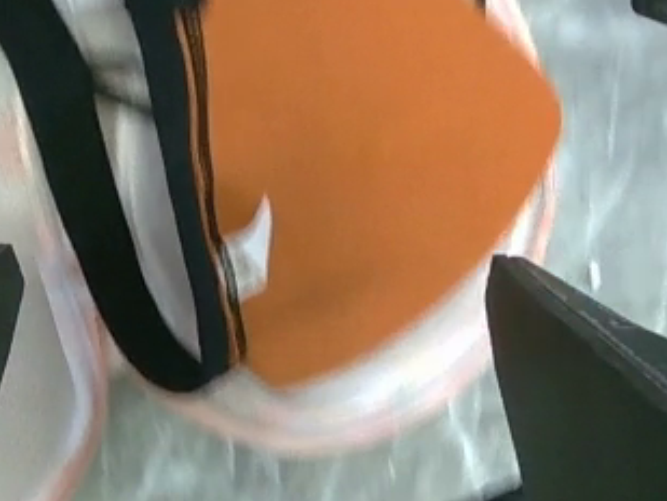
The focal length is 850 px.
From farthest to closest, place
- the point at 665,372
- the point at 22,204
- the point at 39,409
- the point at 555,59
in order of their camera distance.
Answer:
the point at 555,59
the point at 39,409
the point at 22,204
the point at 665,372

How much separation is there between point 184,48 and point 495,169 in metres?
0.11

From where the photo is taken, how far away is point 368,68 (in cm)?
24.3

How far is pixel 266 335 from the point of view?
23.6 centimetres

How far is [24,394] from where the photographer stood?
0.25 m

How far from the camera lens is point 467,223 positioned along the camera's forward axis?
27.4 cm

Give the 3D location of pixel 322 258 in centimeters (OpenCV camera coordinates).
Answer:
(-0.3, 0.2, 24.7)

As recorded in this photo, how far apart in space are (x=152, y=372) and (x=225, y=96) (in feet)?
0.28

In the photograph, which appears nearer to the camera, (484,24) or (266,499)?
(484,24)

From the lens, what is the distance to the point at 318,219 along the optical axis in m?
0.24

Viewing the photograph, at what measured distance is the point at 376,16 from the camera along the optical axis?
24.0cm

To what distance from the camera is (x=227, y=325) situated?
0.733ft

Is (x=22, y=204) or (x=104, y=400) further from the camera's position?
(x=104, y=400)

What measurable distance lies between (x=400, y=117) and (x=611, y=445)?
0.545 feet

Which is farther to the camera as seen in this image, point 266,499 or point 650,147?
point 650,147

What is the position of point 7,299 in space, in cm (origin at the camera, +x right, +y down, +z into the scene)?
(-5.6, 0.8, 14.4)

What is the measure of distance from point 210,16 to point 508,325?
4.68 inches

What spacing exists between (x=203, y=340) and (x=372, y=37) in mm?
98

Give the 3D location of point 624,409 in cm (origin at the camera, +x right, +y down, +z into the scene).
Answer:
(3.1, 1.7, 9.5)

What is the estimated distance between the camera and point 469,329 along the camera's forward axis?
294 millimetres

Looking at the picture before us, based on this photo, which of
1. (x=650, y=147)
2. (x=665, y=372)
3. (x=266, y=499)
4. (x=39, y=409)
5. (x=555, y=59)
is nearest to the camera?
(x=665, y=372)

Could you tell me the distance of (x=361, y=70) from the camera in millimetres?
241

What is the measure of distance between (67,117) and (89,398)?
0.280ft
